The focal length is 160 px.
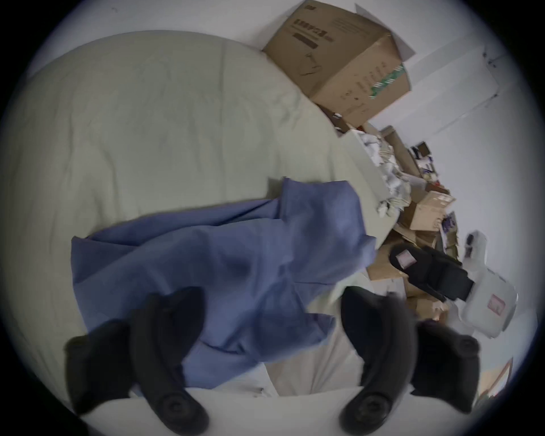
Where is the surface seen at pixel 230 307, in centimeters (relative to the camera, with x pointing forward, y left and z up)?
(13.0, 3.8, -8.0)

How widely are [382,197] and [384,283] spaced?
1.138m

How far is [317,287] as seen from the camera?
0.203 meters

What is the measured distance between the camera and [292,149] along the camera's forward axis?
0.996 ft

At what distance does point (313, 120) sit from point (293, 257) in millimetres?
454

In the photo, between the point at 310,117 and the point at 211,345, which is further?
the point at 310,117

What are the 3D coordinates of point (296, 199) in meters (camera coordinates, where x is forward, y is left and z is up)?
(0.223, -0.034, 0.027)

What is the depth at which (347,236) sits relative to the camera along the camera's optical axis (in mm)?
239

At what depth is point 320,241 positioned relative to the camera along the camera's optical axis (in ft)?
0.708

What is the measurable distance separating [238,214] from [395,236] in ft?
3.924

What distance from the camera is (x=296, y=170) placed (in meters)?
0.284

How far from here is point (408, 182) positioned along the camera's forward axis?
678 millimetres

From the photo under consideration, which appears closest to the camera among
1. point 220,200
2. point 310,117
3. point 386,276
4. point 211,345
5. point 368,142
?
point 211,345

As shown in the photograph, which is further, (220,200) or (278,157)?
(278,157)

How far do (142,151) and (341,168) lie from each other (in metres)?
0.448

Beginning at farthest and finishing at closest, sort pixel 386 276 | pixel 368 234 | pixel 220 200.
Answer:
pixel 386 276 → pixel 368 234 → pixel 220 200

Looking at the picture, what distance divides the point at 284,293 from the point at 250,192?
13.3 centimetres

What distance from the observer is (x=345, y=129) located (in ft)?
2.129

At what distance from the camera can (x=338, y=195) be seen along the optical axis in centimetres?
25.0

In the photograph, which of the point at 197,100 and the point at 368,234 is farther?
the point at 368,234

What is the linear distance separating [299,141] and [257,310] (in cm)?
33.4

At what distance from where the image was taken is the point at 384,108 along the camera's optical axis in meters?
0.678

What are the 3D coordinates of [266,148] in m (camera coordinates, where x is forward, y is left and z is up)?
(0.261, 0.010, 0.122)
